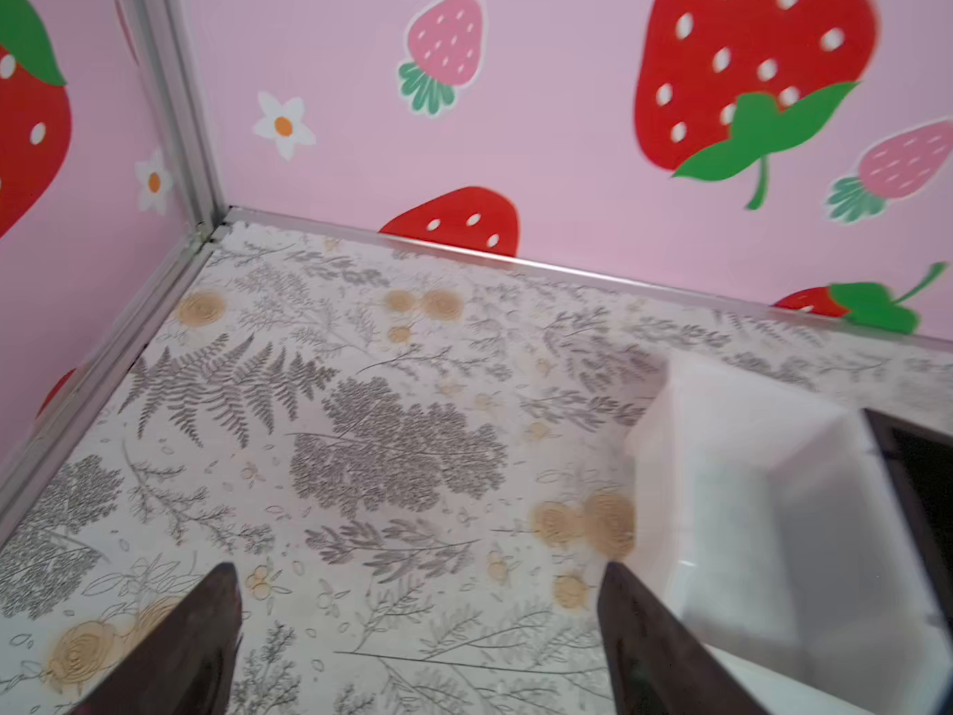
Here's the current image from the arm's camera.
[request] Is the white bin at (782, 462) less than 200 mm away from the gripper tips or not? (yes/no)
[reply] No
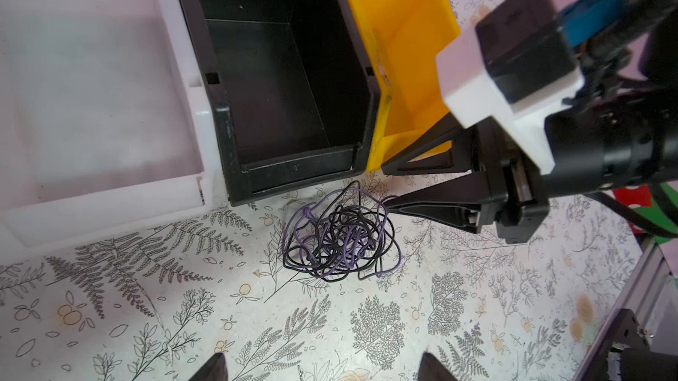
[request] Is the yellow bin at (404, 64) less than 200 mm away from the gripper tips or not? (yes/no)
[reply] No
